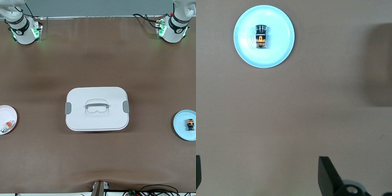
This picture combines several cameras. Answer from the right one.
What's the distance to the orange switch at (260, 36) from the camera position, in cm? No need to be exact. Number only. 59
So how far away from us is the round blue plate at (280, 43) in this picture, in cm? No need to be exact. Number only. 61
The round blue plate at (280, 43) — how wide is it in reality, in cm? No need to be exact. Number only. 18
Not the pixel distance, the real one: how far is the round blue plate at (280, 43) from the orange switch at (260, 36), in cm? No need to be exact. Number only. 7
